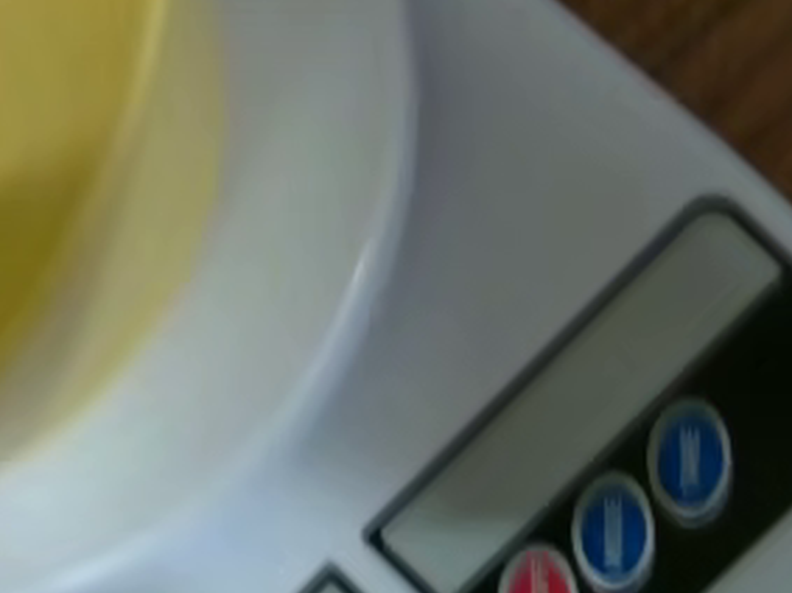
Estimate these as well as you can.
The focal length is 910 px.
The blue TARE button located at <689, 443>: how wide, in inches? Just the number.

0.4

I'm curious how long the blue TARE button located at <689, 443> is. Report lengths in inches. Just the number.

0.7

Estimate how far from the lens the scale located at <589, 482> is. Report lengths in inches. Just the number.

4.9

